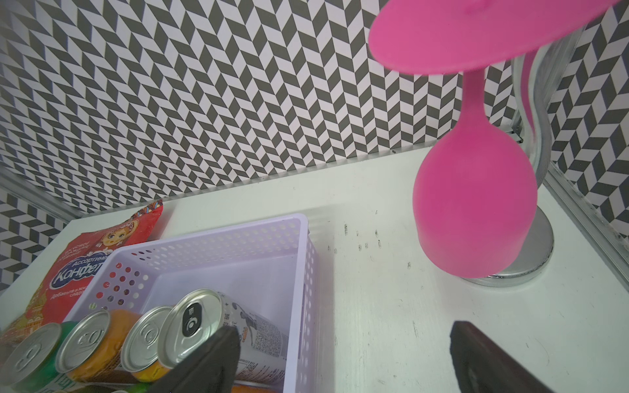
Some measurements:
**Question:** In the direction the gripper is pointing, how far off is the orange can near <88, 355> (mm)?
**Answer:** 67 millimeters.

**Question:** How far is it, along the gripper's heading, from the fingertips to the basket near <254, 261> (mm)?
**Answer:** 229 millimeters.

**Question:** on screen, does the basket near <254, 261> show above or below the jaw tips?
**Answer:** Above.

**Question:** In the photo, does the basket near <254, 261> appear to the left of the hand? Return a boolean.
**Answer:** True

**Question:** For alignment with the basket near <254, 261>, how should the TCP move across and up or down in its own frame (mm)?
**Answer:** Left 130 millimeters; down 158 millimeters.

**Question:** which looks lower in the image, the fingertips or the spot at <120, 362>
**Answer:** The spot at <120, 362>.

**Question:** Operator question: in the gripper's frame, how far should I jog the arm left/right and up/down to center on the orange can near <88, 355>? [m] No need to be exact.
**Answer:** Left 0.24 meters; down 0.13 meters.

